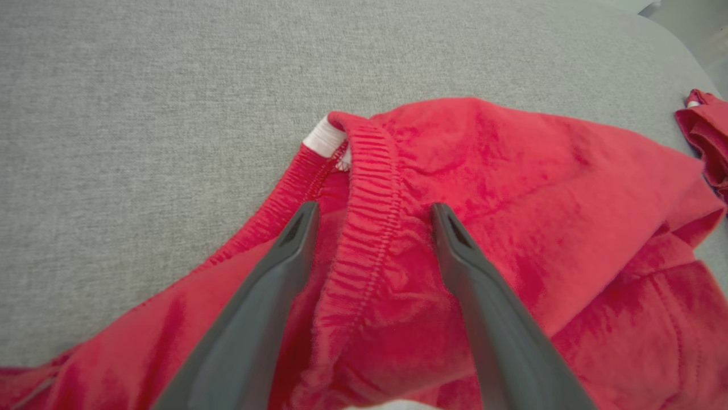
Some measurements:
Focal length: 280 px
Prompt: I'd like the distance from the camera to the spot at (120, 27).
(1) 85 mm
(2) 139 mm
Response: 2

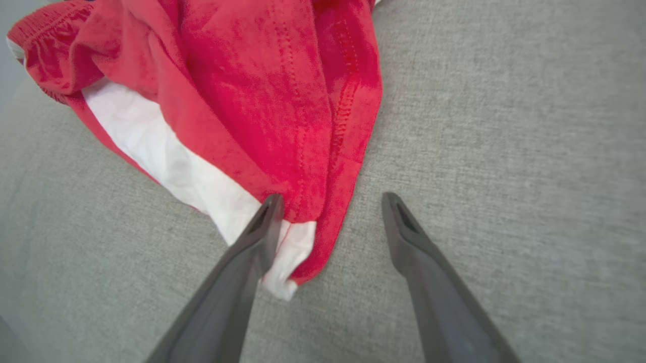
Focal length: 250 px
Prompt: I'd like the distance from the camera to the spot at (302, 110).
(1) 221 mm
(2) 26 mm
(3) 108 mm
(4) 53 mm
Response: 3

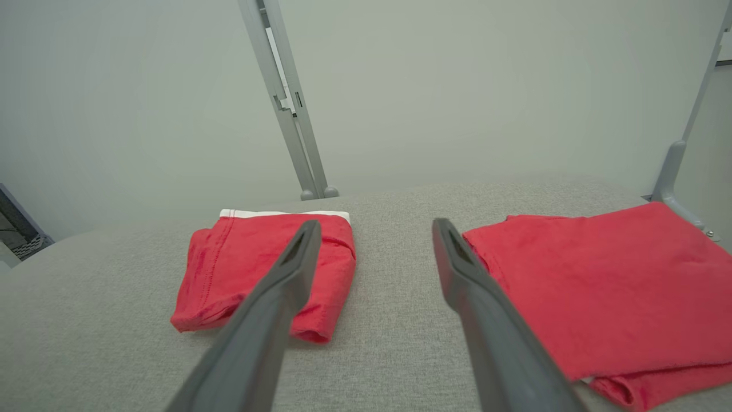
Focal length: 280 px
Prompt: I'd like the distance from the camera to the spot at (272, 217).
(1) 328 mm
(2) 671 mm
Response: 1

